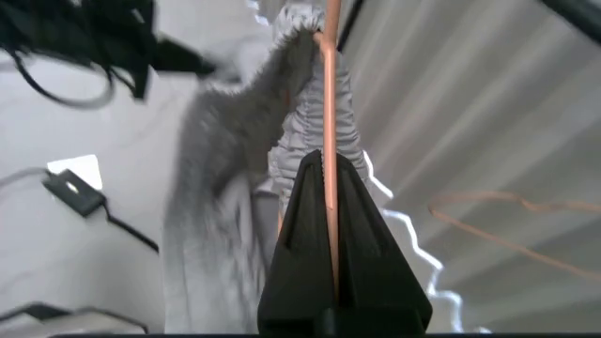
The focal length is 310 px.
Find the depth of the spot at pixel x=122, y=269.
Approximately 103.1 centimetres
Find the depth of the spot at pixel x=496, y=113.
Approximately 97.7 centimetres
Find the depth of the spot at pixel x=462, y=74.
Approximately 104.5 centimetres
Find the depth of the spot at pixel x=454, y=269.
Approximately 123.8 centimetres
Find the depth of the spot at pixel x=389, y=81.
Approximately 132.9 centimetres
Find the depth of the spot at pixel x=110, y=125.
Approximately 136.8 centimetres
